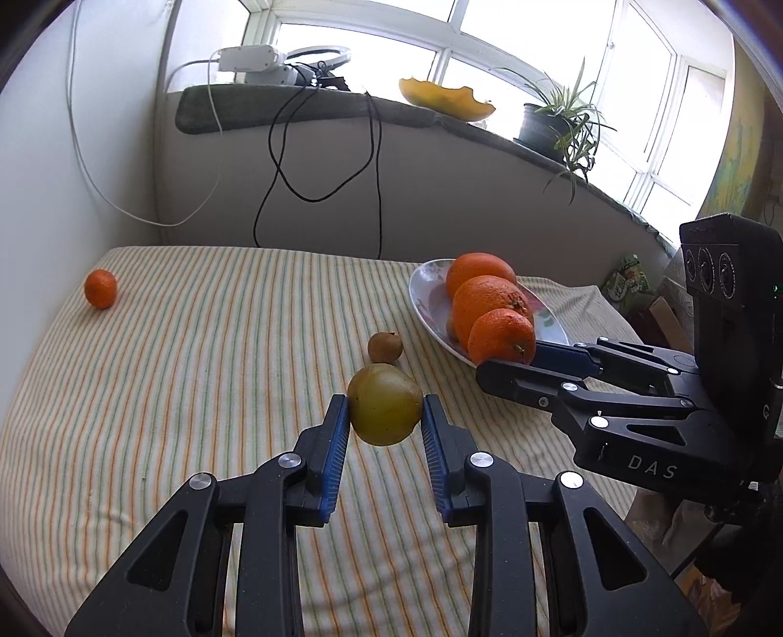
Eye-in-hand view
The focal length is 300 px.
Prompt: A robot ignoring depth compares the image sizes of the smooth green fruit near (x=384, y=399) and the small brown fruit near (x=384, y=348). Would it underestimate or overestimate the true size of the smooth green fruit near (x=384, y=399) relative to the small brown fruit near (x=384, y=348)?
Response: overestimate

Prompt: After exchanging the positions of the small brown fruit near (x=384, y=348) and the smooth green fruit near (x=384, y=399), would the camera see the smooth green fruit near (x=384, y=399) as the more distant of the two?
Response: yes

